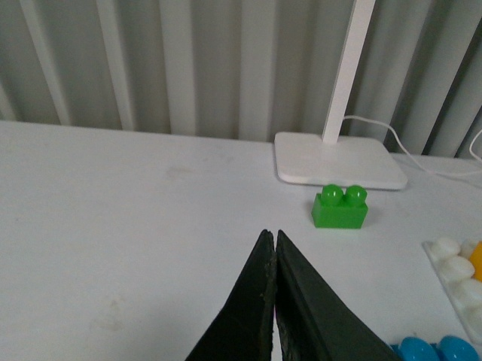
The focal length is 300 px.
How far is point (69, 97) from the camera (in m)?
0.65
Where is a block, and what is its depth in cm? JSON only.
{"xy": [335, 210], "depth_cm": 39.2}
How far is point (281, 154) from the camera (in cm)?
53.9
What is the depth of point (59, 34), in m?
0.58
